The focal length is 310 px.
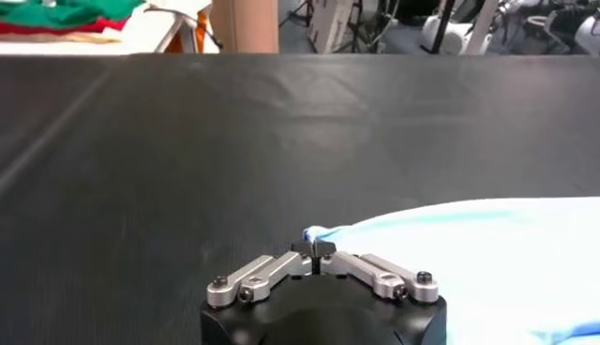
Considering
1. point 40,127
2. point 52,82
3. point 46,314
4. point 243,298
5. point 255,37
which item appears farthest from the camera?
point 255,37

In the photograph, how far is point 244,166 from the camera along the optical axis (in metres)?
0.297

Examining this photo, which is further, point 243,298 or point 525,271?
point 525,271

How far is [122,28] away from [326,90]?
0.402 m

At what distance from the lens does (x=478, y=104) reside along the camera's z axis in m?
0.403

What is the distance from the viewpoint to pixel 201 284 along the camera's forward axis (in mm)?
206

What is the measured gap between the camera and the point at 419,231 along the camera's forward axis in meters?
0.253

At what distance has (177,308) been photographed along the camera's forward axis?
194mm

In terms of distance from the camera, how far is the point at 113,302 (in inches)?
7.68

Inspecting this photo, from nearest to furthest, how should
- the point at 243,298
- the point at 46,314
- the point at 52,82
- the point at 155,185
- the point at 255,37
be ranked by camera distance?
the point at 243,298 < the point at 46,314 < the point at 155,185 < the point at 52,82 < the point at 255,37

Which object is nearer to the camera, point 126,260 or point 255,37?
point 126,260

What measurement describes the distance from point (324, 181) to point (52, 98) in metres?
0.354

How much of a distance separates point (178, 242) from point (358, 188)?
0.516 feet

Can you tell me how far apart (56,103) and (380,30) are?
207.2cm

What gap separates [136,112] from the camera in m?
0.358

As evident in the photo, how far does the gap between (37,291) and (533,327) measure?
308 millimetres

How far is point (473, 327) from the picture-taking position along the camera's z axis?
0.184 meters

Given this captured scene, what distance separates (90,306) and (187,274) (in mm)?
60

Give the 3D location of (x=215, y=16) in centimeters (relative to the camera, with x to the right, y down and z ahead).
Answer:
(-45.7, -84.0, 164.0)

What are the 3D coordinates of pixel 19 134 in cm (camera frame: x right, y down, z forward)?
(-29.4, -4.0, 31.9)

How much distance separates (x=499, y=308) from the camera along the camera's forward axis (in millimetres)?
187

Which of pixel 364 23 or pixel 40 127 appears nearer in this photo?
pixel 40 127

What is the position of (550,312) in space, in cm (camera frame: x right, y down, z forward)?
(15.2, 8.4, 18.5)
